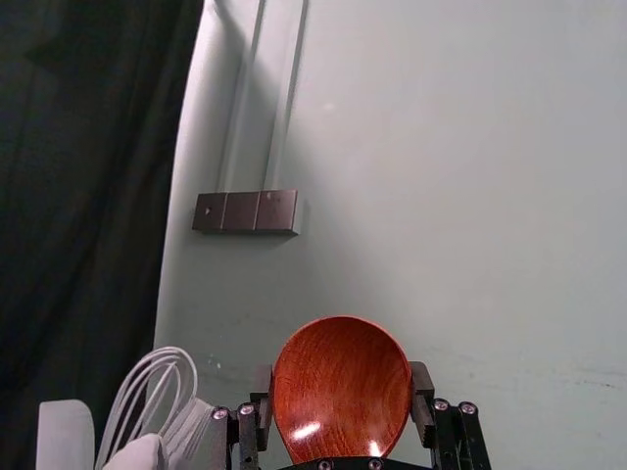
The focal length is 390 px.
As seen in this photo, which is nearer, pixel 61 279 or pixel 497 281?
pixel 497 281

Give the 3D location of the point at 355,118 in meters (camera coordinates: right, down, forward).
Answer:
(0.091, -0.251, 0.825)

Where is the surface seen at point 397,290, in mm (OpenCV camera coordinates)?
(154, 99, 704)

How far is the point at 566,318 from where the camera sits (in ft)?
1.928

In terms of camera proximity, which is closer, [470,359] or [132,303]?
[470,359]

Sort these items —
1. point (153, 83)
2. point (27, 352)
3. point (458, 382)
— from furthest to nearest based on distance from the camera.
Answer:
point (153, 83)
point (27, 352)
point (458, 382)

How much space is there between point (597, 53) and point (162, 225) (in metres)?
0.913

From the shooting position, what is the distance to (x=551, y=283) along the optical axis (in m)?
0.606

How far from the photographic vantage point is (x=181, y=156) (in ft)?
3.124

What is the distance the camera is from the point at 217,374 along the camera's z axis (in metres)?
0.816

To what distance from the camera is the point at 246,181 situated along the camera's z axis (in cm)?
90.5

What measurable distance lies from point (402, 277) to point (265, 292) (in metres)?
0.287

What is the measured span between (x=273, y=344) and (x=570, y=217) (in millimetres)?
576

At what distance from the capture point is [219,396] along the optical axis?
80.2cm

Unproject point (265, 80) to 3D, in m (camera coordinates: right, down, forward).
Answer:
(-0.116, -0.386, 0.956)

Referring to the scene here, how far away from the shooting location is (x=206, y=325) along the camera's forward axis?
0.857m

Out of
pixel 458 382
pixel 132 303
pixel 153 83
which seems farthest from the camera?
pixel 153 83

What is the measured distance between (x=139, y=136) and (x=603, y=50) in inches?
36.80

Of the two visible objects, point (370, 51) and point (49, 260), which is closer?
point (49, 260)

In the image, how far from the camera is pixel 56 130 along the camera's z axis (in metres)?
0.754

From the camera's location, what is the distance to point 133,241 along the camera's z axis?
2.835ft

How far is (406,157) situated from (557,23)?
1.160ft

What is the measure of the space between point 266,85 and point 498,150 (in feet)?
1.841
